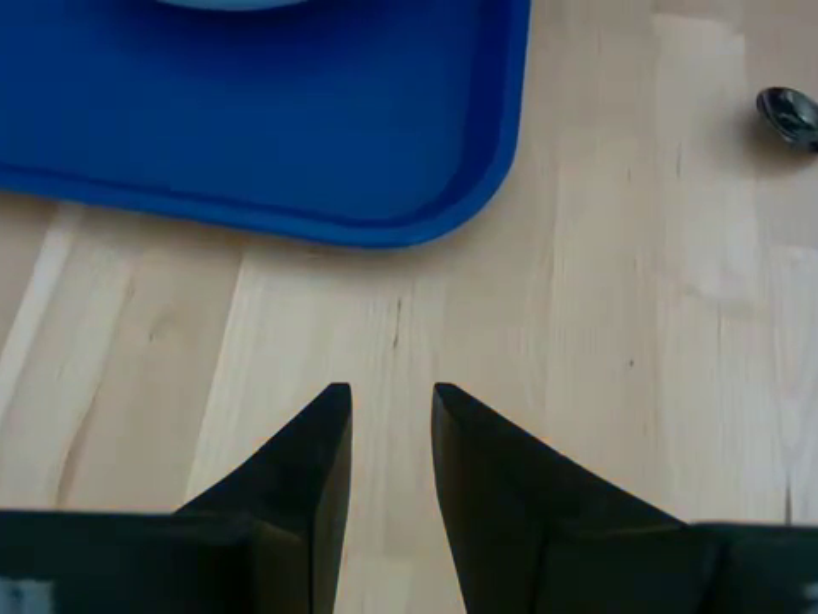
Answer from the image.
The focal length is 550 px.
[INFO] lateral correction for the spoon at pixel column 808, row 125: Right: 21.5 centimetres.
[INFO] the spoon at pixel column 808, row 125 distance along gripper axis: 18.1 centimetres.
